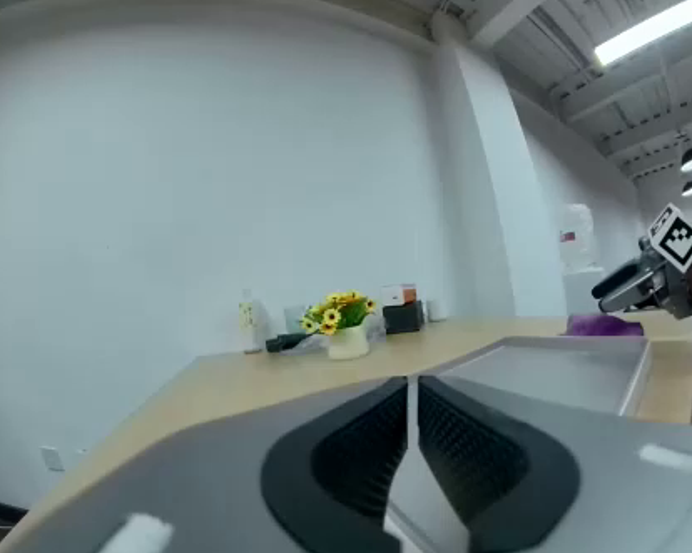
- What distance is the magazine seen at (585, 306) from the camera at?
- I don't see any magazine in this image.
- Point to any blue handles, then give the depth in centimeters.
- This photo doesn't show any blue handles.
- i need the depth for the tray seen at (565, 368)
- About 23.5 cm from the camera.
